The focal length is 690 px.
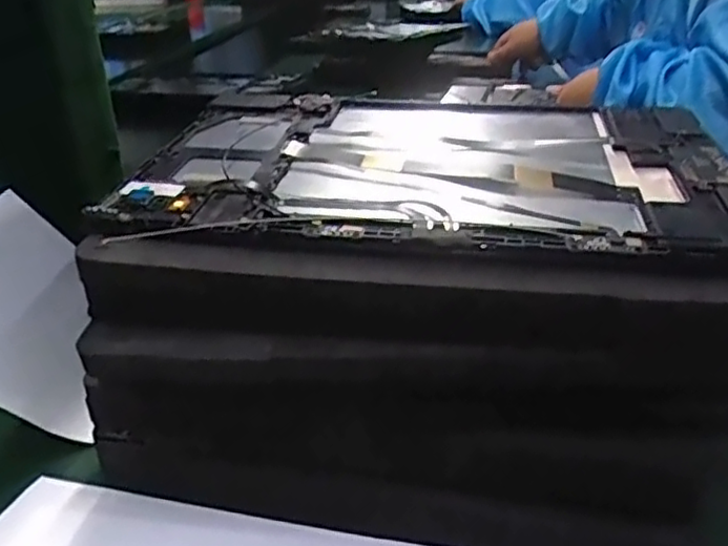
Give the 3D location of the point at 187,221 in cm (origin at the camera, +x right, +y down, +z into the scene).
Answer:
(-6.2, -1.8, 24.5)

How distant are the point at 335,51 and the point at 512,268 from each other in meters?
0.899

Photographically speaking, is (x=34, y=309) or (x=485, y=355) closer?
(x=485, y=355)

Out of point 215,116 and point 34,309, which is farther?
point 215,116

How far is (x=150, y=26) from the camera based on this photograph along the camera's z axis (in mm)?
1528

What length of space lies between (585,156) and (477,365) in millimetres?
115

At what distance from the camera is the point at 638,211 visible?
24.0cm

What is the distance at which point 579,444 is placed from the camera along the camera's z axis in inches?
9.41

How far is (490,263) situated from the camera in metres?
0.222

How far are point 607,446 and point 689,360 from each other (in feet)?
0.139

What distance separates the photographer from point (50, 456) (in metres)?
0.318

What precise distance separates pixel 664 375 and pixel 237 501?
17.3 cm

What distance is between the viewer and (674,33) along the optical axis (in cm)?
63.8

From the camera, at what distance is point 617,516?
241mm

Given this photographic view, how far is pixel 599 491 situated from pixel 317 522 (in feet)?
0.357

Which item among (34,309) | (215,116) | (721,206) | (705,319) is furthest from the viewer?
(215,116)

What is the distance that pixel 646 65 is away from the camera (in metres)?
0.604

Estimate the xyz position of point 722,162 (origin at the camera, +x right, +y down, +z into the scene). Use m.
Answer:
(0.144, -0.045, 0.267)

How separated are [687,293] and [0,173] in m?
0.285

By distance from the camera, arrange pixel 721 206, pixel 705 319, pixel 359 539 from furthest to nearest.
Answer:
pixel 359 539, pixel 721 206, pixel 705 319

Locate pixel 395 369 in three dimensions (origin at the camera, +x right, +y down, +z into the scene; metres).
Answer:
(0.011, 0.032, 0.228)

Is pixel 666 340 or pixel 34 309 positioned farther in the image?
pixel 34 309

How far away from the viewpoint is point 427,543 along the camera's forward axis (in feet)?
0.853
